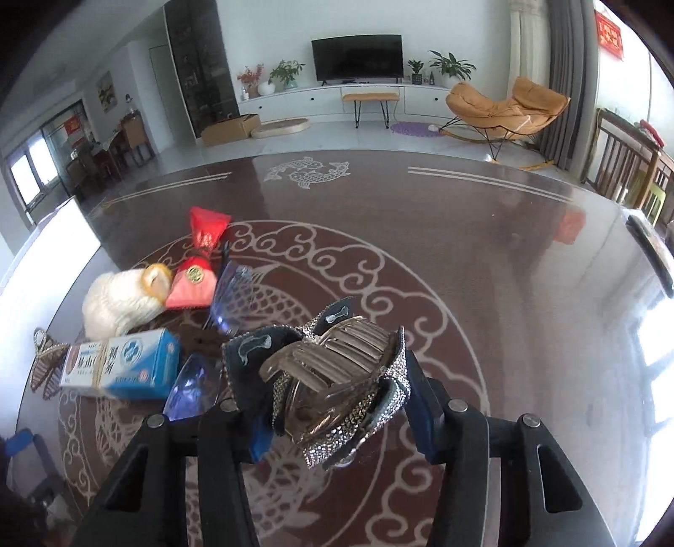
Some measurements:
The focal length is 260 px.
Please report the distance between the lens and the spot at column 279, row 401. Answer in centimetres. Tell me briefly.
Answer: That's 8.1 centimetres.
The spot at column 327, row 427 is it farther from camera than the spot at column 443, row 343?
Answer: no
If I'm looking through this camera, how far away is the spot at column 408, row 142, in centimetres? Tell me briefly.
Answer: Somewhere near 162.1 centimetres.
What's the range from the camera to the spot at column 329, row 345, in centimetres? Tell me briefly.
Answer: The spot at column 329, row 345 sits about 9.4 centimetres away.
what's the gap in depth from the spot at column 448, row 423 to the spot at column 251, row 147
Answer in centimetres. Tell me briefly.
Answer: The spot at column 251, row 147 is 189.6 centimetres farther back.
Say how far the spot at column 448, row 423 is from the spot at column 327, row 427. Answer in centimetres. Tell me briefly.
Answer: About 3.9 centimetres, straight-line.
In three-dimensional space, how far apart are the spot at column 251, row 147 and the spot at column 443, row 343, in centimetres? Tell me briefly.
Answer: They're about 240.3 centimetres apart.
